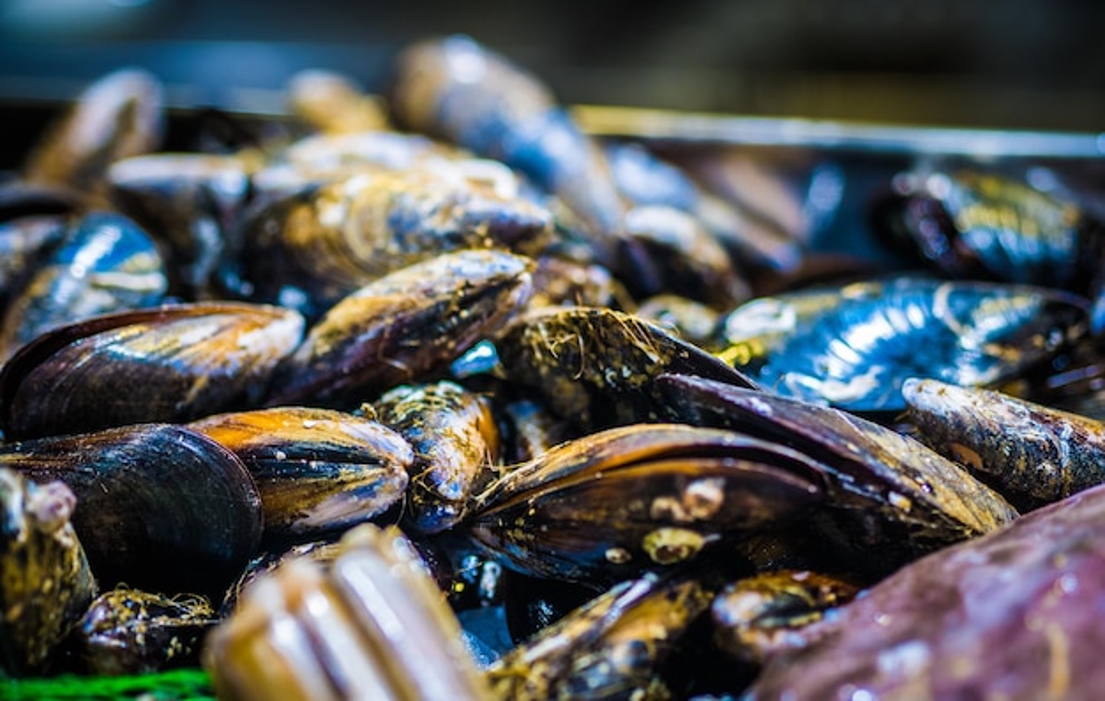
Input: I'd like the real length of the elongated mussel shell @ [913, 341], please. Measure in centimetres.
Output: About 6.9 centimeters
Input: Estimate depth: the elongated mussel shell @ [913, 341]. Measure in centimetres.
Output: About 25.0 centimeters
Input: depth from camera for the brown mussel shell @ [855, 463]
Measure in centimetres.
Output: About 18.9 centimeters
